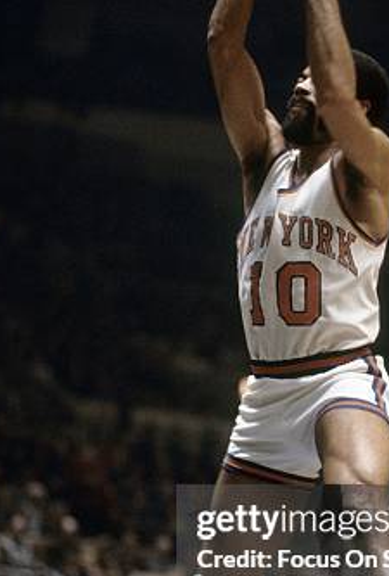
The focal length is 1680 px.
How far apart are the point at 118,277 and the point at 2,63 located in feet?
8.81

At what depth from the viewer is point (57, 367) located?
1616 centimetres

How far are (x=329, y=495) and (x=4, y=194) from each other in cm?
1297

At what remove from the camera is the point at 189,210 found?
17547 millimetres

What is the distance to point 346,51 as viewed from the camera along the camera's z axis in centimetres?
491

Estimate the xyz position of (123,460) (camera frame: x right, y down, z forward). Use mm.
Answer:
(-648, 1577, 15346)

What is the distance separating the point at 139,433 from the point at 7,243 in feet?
8.61

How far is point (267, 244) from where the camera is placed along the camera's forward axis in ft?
17.6

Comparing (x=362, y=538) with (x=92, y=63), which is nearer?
(x=362, y=538)

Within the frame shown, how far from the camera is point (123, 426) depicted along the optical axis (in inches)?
623

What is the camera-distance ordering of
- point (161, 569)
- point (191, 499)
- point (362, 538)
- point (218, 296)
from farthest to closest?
1. point (218, 296)
2. point (161, 569)
3. point (191, 499)
4. point (362, 538)

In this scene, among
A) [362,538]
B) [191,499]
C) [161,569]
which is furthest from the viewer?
[161,569]

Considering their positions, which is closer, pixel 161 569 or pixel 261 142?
pixel 261 142

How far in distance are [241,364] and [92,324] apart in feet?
4.98

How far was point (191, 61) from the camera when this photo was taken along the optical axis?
17.5m

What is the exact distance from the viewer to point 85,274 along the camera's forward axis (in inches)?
671

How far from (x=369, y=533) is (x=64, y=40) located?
1381 centimetres

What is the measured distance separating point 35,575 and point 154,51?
6397 mm

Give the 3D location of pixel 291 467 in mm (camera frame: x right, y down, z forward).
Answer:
(306, 569, 5305)

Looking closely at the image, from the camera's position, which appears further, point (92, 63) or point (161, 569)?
point (92, 63)

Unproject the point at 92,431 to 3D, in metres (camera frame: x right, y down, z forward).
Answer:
(-0.95, 1.34, 15.71)

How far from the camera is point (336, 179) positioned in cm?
529

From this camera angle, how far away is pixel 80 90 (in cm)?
1769
